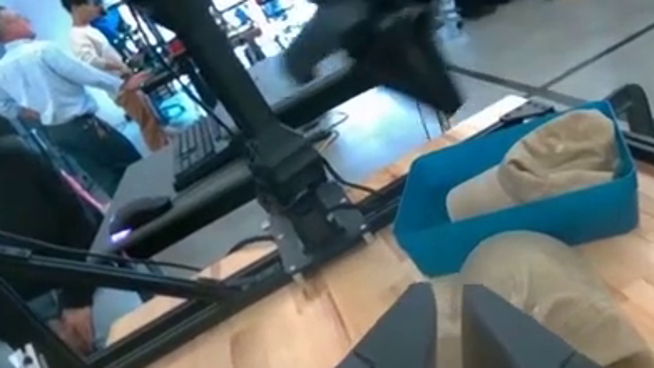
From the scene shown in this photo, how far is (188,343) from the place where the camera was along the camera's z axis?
0.724 meters

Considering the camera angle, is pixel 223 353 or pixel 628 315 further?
pixel 223 353

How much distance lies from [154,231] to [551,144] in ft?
2.315

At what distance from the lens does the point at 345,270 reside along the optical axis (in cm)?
69.6

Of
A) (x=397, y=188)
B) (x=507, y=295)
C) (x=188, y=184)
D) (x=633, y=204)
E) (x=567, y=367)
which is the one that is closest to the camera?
(x=567, y=367)

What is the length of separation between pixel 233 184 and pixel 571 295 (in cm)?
71.0

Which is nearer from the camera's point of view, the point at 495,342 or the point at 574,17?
the point at 495,342

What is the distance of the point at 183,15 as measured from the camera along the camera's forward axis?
2.054ft

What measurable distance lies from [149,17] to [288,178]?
233 mm

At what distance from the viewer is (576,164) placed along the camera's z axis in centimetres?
53.7

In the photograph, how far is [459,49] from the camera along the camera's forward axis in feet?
14.886

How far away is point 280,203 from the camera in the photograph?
0.710 metres

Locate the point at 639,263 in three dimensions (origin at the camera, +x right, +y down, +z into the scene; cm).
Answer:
(28.6, 7.2, 45.7)

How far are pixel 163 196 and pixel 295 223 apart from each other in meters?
0.416

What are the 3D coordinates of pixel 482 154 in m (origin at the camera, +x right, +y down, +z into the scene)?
(0.203, -0.038, 0.685)

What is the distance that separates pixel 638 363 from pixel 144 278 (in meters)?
0.568

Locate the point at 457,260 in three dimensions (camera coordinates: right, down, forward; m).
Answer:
(0.140, 0.082, 0.564)

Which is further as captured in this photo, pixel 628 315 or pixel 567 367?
pixel 628 315

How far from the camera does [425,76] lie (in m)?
0.379

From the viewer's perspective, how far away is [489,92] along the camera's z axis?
336.8cm

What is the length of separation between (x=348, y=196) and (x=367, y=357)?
770 millimetres

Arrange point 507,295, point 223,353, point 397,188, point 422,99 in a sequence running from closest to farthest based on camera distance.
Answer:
point 422,99, point 507,295, point 223,353, point 397,188

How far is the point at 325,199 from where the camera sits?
0.737m
